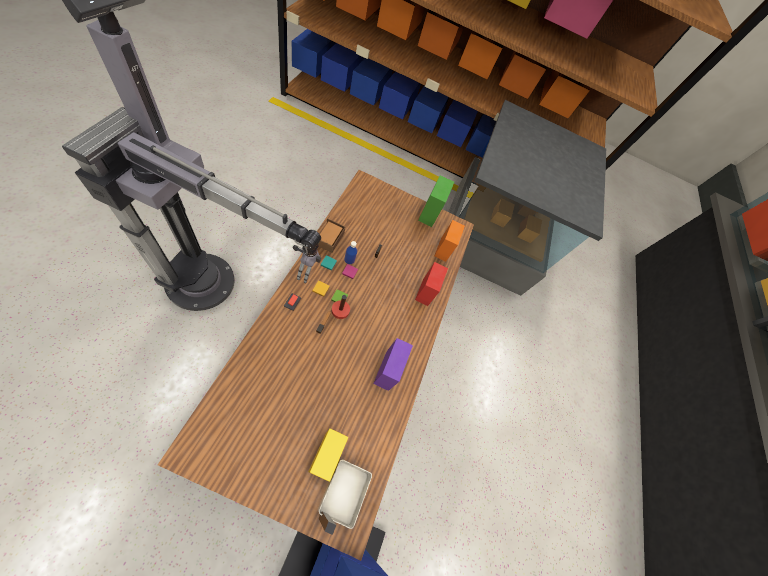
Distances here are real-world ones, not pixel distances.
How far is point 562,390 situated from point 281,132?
369.4cm

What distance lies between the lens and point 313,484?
1.504 m

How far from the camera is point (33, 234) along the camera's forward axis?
2468 mm

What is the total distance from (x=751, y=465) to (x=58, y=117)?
586.6 centimetres

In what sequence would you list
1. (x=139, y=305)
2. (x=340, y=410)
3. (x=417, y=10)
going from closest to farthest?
(x=340, y=410), (x=139, y=305), (x=417, y=10)

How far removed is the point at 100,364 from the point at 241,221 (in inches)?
56.75

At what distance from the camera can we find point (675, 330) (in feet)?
9.772

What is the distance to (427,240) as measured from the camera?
2.322m

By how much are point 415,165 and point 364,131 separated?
0.720 m

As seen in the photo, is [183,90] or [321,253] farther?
[183,90]

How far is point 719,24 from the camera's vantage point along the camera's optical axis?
227.8 centimetres

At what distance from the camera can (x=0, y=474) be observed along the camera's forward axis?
1832 mm

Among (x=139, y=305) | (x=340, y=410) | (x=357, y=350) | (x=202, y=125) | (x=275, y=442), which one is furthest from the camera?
(x=202, y=125)

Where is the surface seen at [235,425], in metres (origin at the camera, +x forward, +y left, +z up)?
(1.541, 0.683, -0.633)

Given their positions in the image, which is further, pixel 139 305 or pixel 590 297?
pixel 590 297

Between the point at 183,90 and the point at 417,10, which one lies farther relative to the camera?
the point at 183,90

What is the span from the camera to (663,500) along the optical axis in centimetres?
244.2

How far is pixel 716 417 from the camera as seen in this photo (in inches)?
92.90

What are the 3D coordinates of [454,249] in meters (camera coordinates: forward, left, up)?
(2.143, -0.451, 0.246)

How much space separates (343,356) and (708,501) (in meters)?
2.576

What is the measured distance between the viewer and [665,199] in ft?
15.204

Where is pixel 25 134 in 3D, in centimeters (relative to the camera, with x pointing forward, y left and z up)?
(283.7, 303.7, 130.0)

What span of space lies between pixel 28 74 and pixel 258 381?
3.952m
